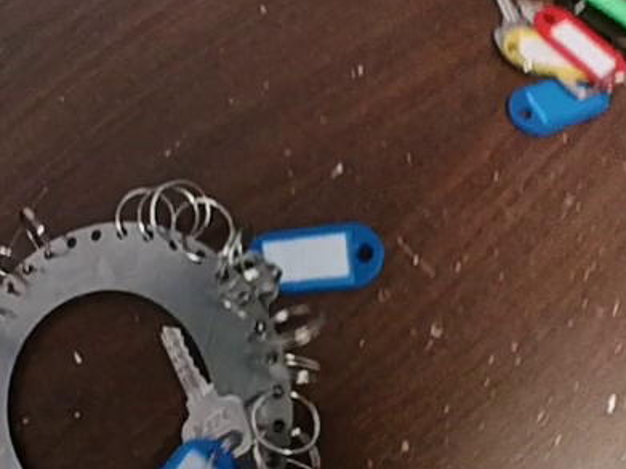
> To get the labelled blue tag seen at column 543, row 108 over to the blue-tagged key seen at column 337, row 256, would it have to go right or left in the image?
a. right b. left
b
> I need the image direction: is the blue-tagged key up or down from the labelled blue tag in this shot?
a. down b. up
a
